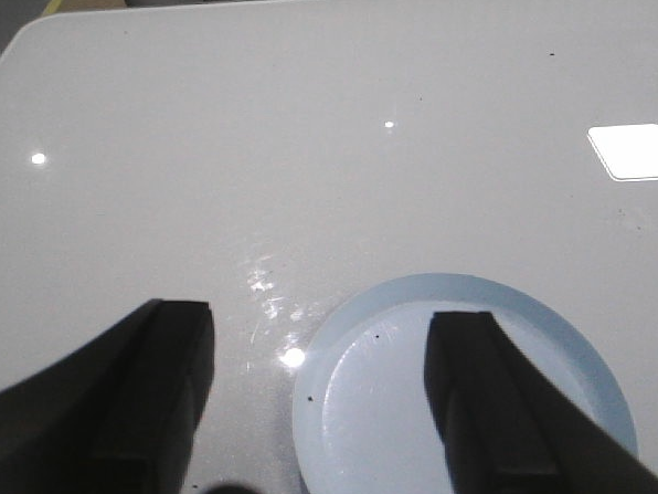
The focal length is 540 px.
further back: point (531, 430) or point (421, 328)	Point (421, 328)
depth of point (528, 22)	62.8 cm
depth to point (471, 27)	62.5 cm
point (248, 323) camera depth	37.2 cm
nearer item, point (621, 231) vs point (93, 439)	Point (93, 439)
